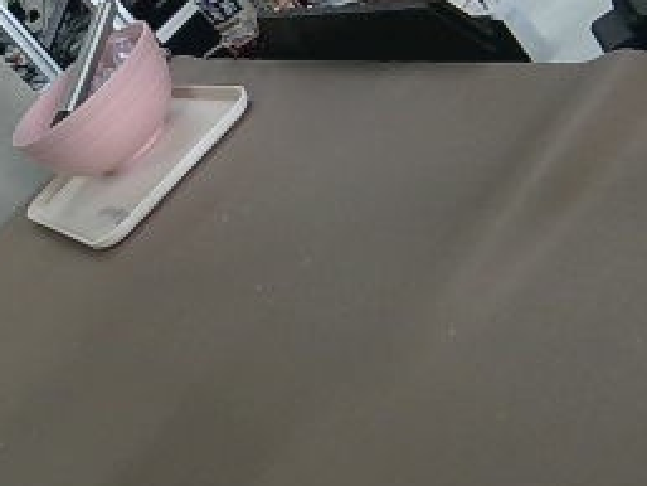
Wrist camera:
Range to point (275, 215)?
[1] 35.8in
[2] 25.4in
[1]
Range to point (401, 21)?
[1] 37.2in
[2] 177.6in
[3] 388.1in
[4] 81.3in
[1]
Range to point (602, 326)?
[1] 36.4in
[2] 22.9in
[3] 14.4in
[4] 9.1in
[2]
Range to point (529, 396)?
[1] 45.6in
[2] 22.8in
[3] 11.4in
[2]
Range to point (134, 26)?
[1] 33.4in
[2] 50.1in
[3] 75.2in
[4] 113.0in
[2]
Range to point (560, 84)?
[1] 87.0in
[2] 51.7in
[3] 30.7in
[3]
